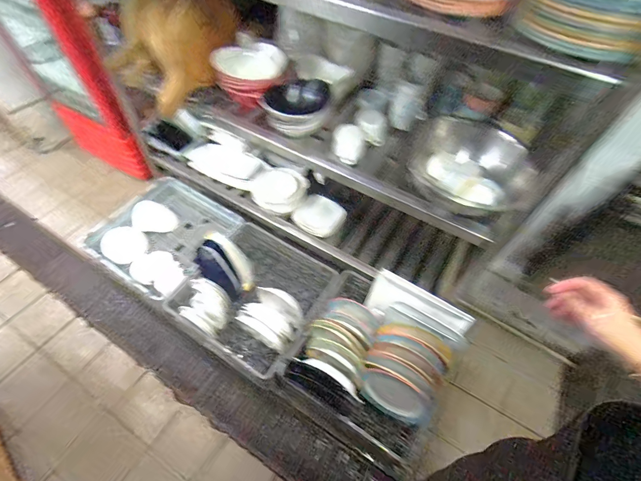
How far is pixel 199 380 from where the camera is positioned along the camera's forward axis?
47.39 inches

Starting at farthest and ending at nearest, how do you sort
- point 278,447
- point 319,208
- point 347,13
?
point 319,208 → point 278,447 → point 347,13

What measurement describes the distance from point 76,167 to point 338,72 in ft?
4.73

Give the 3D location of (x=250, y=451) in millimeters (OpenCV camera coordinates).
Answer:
(-236, 715, 1101)

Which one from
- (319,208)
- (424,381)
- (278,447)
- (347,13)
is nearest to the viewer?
(347,13)

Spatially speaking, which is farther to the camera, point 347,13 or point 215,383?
point 215,383

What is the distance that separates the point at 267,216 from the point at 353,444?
92.3 centimetres

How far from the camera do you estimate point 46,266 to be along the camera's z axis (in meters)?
1.41

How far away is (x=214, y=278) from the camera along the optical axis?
1181 mm

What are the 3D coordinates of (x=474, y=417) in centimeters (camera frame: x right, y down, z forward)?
(56.3, 64.4, 118.7)

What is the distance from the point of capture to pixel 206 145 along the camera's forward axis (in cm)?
150.5

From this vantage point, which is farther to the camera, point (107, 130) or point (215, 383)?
point (107, 130)

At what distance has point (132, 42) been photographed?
3.802ft

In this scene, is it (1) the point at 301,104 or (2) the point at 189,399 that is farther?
(2) the point at 189,399

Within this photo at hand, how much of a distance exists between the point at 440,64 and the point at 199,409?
1.41 metres

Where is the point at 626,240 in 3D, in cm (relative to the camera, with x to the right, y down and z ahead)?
(65.2, 0.1, 69.3)

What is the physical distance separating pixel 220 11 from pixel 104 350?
51.41 inches

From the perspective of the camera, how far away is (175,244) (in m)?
1.39

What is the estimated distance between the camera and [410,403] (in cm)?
111.7

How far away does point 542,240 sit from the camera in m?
1.07

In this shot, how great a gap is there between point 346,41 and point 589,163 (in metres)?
0.82

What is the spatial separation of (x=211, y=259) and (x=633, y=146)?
3.957ft

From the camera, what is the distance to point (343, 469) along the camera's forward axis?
1.07 metres
